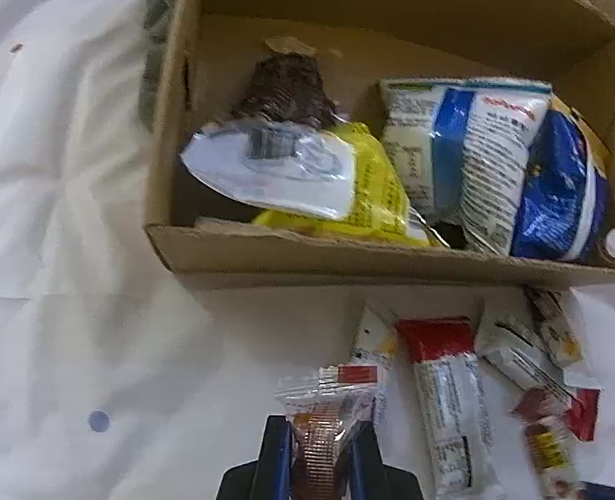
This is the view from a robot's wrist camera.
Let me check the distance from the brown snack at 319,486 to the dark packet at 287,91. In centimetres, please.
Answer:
Close to 17.9 centimetres.
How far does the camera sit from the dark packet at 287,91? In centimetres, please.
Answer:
Roughly 21.1 centimetres.
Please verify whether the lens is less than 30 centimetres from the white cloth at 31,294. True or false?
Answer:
True
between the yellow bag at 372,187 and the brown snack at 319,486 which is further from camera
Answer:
The yellow bag sits farther back.
